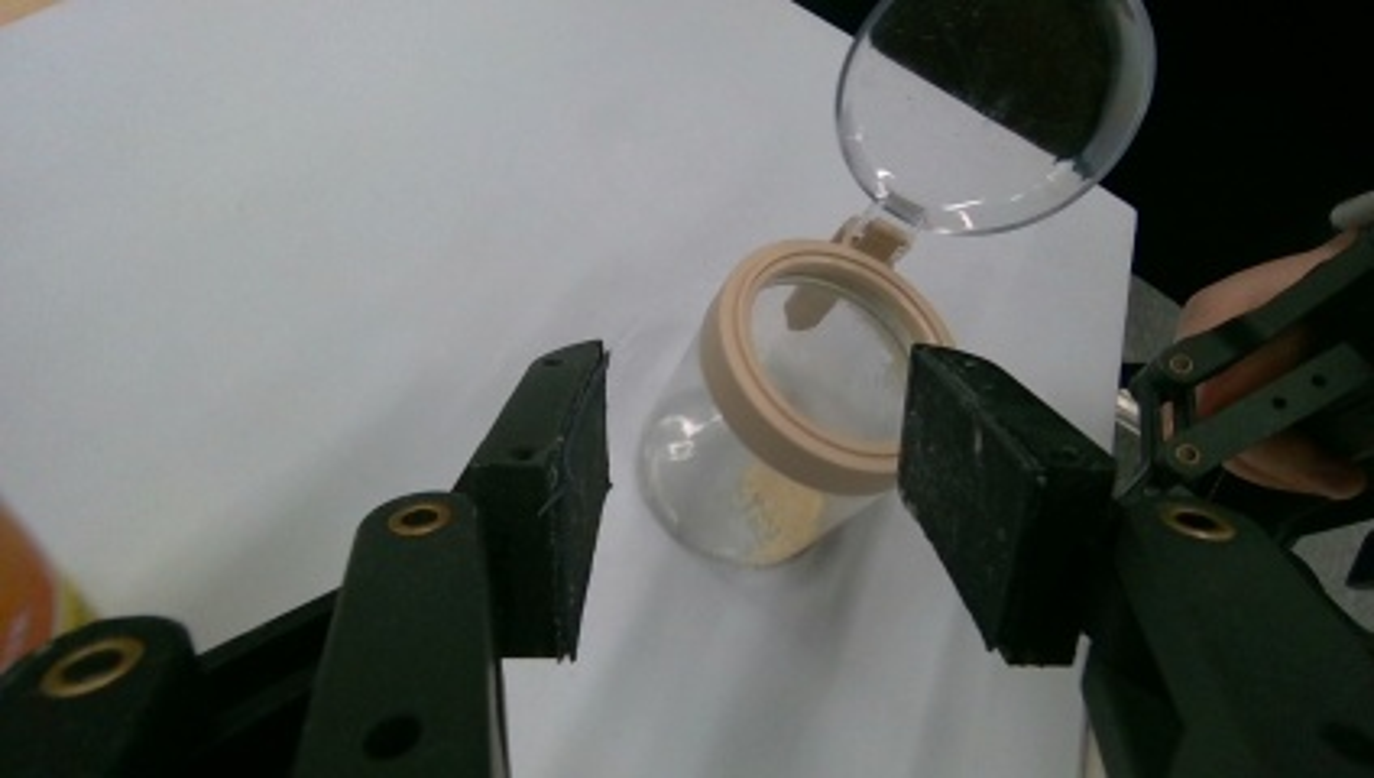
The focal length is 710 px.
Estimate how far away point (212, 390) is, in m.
0.233
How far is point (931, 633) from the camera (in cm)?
27.4
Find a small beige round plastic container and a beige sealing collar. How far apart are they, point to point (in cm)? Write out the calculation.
Small beige round plastic container: pixel (769, 439), depth ≈ 18.7 cm
Beige sealing collar: pixel (840, 465), depth ≈ 18.4 cm
Gap across the image ≈ 1.9 cm
Depth gap = 18.7 − 18.4 = 0.3 cm
Total distance = √(gap across the image² + depth gap²) = √(1.9² + 0.3²) = 1.9 cm
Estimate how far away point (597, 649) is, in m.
0.232
